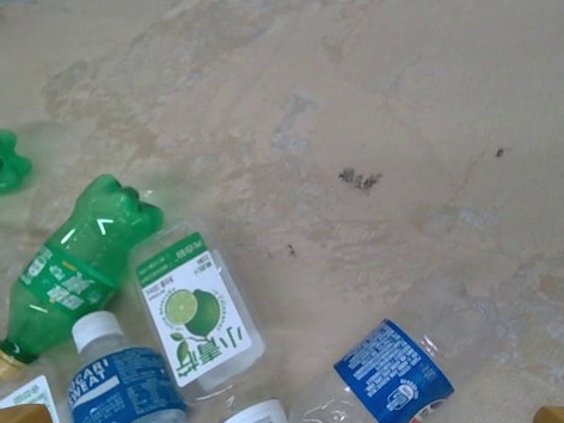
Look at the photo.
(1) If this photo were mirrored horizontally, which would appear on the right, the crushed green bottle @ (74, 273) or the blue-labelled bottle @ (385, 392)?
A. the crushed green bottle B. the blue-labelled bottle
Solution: A.
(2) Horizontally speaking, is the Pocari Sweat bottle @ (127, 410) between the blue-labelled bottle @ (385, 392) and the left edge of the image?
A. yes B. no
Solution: A.
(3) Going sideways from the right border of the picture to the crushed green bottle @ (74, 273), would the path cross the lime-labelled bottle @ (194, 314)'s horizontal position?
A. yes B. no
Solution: A.
